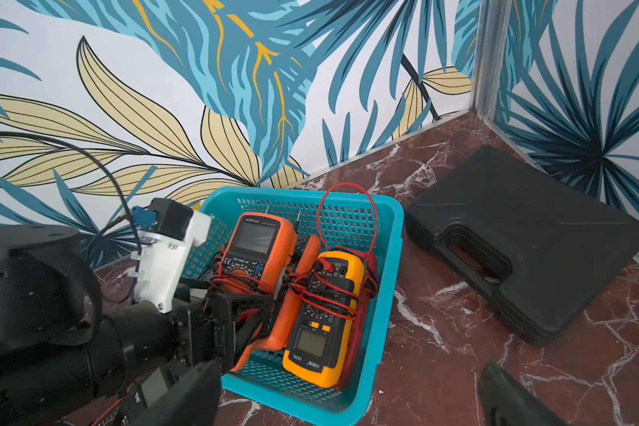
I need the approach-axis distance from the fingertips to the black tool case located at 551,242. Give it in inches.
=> Roughly 8.9 in ahead of the tips.
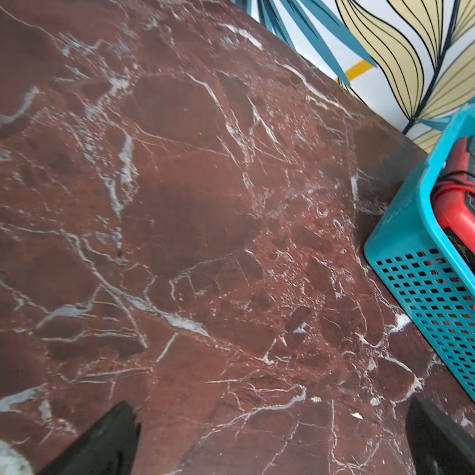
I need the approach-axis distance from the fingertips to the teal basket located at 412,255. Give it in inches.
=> Roughly 7.1 in ahead of the tips.
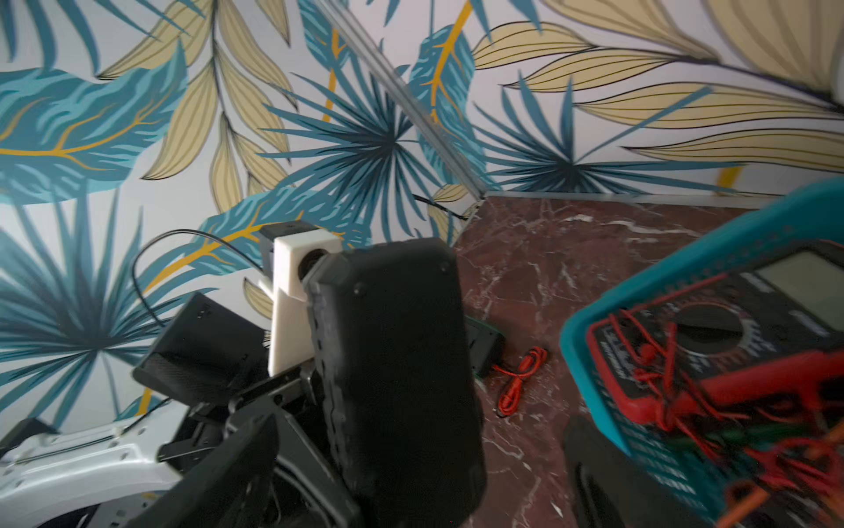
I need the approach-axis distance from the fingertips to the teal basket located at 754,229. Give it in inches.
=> Roughly 7.3 in ahead of the tips.
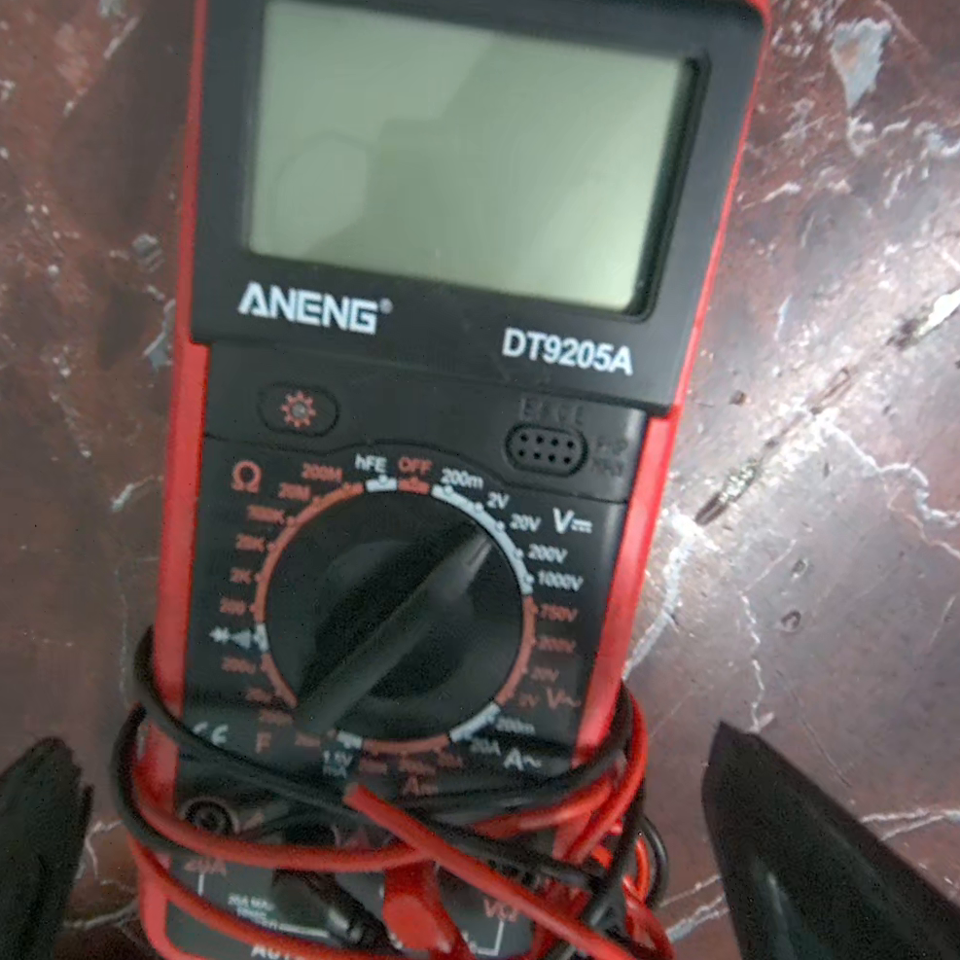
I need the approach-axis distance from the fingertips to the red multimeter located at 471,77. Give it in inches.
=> Roughly 1.6 in ahead of the tips.
